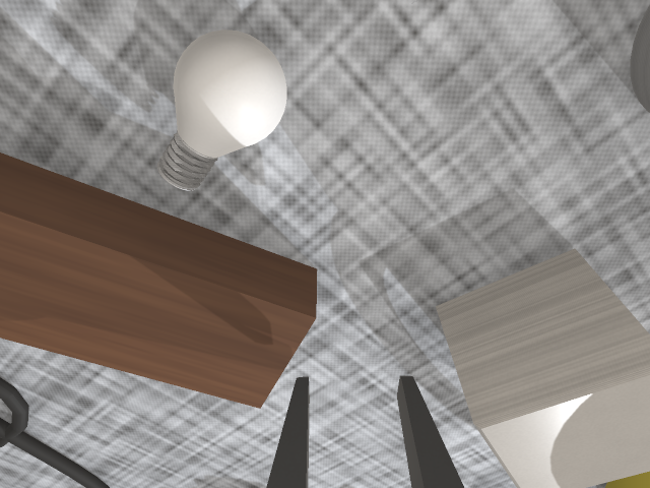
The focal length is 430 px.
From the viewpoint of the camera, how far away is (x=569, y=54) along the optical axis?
0.108 meters

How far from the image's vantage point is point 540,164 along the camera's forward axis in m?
0.124

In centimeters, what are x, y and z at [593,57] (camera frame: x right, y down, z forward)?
(6.8, -4.7, 10.8)

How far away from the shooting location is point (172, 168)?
0.105m

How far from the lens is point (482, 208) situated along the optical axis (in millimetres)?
133

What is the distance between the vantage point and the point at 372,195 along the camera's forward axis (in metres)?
0.130

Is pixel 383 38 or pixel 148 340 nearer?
pixel 383 38

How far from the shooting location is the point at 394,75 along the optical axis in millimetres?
110

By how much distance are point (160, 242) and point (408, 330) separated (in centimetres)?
9.4

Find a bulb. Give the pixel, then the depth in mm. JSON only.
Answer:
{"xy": [220, 103], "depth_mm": 89}

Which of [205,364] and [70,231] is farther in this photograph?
[205,364]

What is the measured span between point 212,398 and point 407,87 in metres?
0.146

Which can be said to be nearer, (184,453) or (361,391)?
(361,391)

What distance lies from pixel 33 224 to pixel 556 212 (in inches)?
5.82

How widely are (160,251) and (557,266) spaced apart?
12.2 cm

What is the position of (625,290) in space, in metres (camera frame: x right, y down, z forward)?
(0.106, 0.016, 0.151)

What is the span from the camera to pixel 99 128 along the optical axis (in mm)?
118

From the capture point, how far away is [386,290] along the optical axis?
0.494 ft

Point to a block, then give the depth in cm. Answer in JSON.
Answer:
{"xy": [144, 289], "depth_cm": 11.9}
